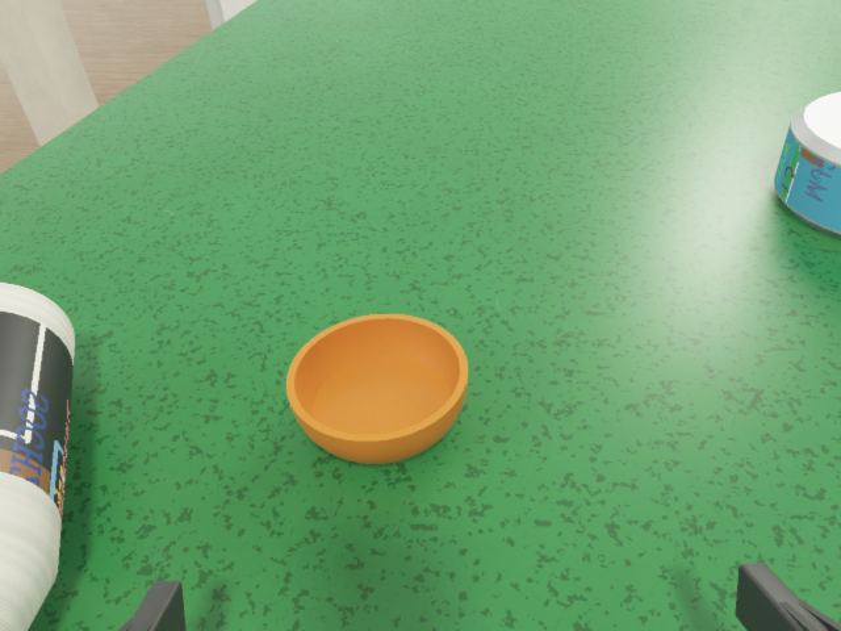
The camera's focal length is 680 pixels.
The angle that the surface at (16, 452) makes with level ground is 53°.
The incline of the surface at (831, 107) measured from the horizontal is 0°.
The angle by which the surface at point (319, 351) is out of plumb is 6°.
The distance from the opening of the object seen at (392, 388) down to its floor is 1.4 centimeters.
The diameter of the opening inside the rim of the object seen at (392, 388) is 5.0 centimeters.
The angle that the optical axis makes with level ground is 39°.
